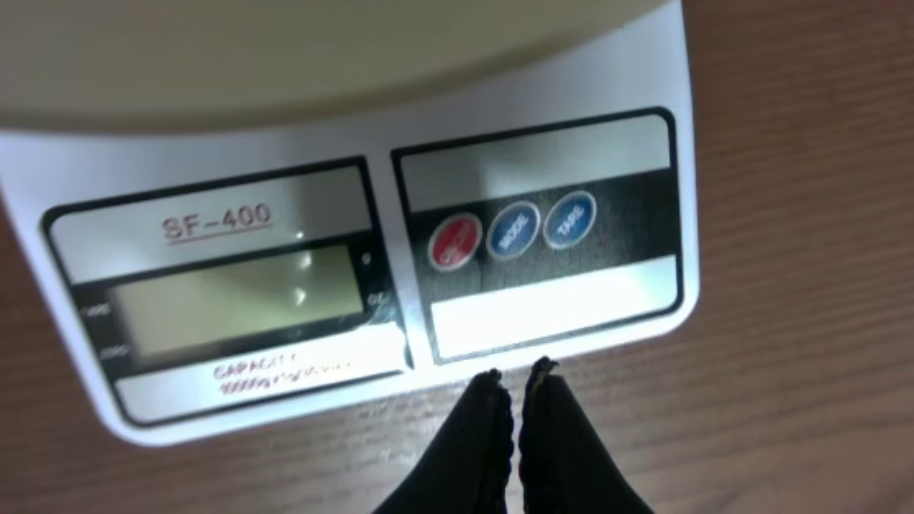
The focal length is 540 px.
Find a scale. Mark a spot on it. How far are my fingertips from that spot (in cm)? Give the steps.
Where the fingertips would meet: pixel (516, 407), depth ≈ 9.5 cm
Scale: pixel (294, 270), depth ≈ 12.3 cm
Ahead = object depth − fingertip depth = 12.3 − 9.5 = 2.8 cm
Right of the fingertips ≈ -5.2 cm
Down from the fingertips ≈ -2.2 cm
Distance = √(ahead² + right² + down²) = √(2.8² + (-5.2)² + (-2.2)²) = 6.3 cm
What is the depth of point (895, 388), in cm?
17.9
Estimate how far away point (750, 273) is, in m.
0.16
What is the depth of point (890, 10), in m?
0.16
